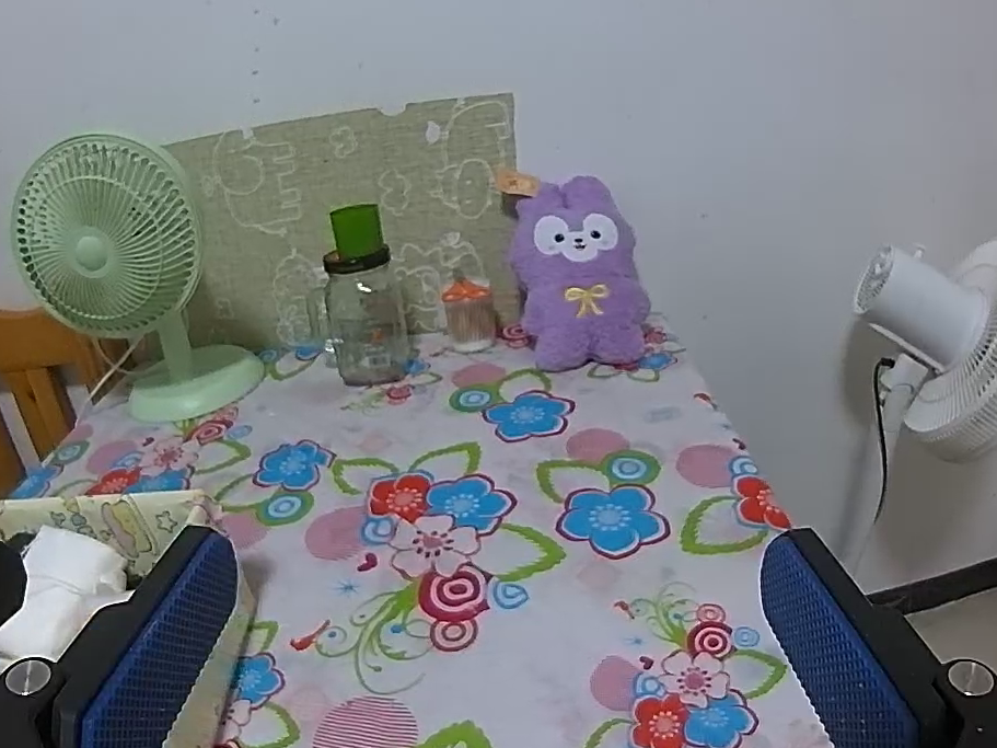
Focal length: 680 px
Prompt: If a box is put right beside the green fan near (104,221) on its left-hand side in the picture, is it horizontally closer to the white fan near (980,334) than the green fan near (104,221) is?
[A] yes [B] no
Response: B

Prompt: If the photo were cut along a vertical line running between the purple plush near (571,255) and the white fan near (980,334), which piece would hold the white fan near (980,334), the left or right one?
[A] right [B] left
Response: A

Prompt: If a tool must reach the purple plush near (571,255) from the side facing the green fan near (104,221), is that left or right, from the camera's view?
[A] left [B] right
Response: A

